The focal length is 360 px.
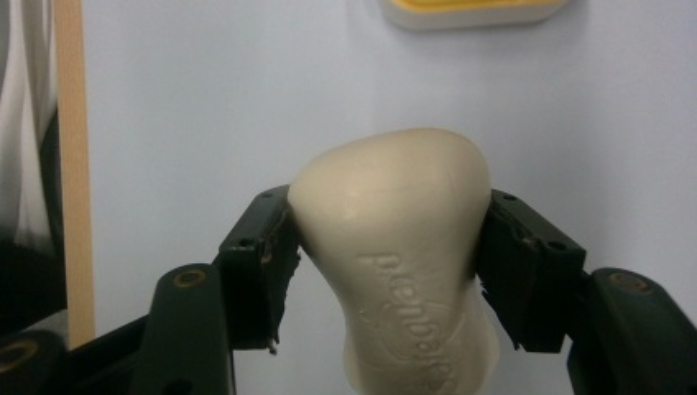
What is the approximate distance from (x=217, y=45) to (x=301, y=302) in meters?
0.14

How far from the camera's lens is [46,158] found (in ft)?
0.83

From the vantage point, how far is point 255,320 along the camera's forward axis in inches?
2.82

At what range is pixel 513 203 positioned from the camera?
3.47 inches

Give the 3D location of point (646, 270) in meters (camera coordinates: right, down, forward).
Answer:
(0.153, 0.038, 0.182)

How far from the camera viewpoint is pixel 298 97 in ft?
0.62

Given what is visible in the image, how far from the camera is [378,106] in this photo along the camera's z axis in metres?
0.19

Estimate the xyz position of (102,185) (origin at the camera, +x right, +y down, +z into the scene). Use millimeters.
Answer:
(-135, -7, 195)

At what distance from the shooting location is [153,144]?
0.633 feet

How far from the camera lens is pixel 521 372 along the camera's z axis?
0.19 meters

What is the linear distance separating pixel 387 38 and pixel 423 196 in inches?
5.55

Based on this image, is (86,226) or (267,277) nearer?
(267,277)

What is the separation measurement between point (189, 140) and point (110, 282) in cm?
9.1

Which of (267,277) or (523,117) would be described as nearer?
(267,277)

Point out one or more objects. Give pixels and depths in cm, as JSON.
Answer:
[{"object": "cream soap bar", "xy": [398, 254], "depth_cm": 7.1}]

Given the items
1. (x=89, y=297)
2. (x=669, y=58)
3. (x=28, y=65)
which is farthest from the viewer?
(x=28, y=65)

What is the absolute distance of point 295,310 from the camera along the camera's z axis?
19.2cm

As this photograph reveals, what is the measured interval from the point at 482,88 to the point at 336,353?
0.522 ft
